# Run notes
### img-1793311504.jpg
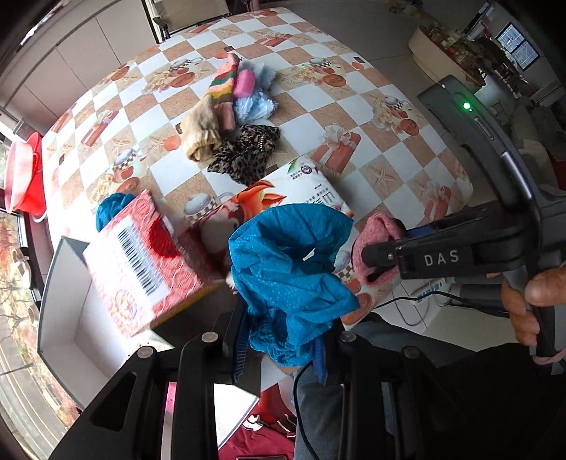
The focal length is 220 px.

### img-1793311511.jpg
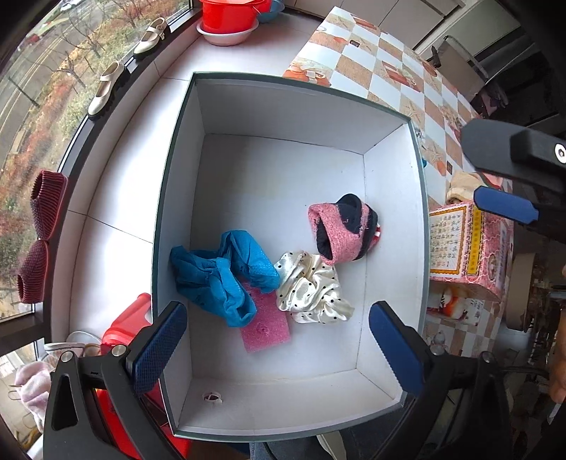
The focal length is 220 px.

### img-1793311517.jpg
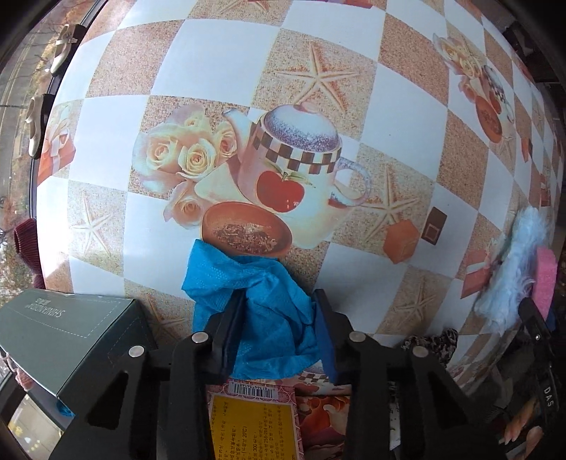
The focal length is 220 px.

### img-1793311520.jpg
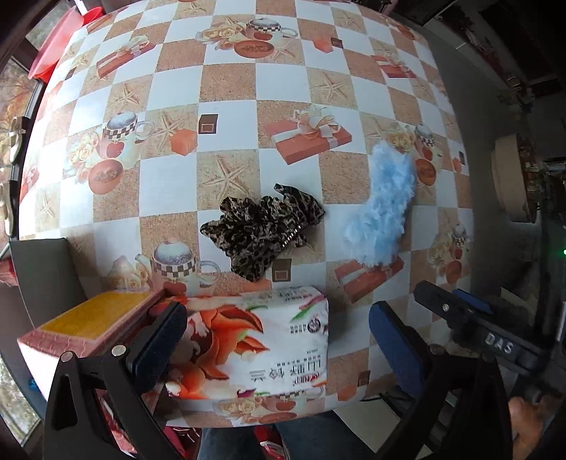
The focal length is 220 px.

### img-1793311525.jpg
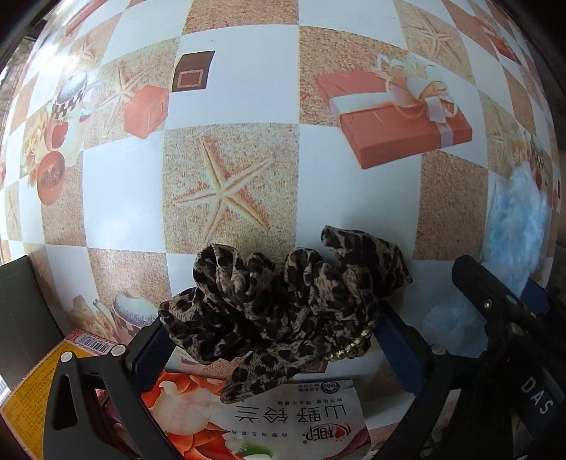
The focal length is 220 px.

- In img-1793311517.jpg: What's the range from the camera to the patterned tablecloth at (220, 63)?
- Approx. 9 centimeters
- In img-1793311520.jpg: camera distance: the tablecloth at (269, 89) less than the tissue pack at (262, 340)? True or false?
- False
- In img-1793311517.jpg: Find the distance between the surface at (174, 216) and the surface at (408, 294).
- Approx. 17 centimeters
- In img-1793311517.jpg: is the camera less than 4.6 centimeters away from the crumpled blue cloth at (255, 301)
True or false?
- False
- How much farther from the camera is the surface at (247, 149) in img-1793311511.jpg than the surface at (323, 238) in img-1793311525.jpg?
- 14 centimeters
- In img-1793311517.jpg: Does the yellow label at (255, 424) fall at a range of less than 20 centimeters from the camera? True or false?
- True
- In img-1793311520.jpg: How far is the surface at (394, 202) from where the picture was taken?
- Approx. 20 centimeters
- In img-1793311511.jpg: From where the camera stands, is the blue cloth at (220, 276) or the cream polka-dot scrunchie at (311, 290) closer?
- The blue cloth
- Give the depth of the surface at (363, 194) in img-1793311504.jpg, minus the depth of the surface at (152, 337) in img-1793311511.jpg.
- 22 centimeters
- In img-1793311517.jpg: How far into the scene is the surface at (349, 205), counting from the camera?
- Approx. 12 centimeters
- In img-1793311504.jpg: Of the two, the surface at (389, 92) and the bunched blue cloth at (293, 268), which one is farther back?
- The surface at (389, 92)
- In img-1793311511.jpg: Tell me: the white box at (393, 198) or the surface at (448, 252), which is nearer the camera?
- The surface at (448, 252)
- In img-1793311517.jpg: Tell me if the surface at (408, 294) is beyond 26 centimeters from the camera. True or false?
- False
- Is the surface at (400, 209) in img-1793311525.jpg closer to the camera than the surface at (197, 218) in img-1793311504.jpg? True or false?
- True
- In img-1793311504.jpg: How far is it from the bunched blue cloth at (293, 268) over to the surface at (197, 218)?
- Approx. 23 centimeters
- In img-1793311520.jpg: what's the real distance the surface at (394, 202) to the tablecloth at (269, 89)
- Approx. 19 centimeters
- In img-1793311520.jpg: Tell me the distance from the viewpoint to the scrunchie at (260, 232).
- Approx. 19 centimeters
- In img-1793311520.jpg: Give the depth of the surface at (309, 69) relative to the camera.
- Approx. 21 centimeters
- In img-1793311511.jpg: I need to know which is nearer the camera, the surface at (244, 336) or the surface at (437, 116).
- The surface at (244, 336)
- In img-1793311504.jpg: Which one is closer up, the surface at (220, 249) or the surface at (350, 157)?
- The surface at (220, 249)
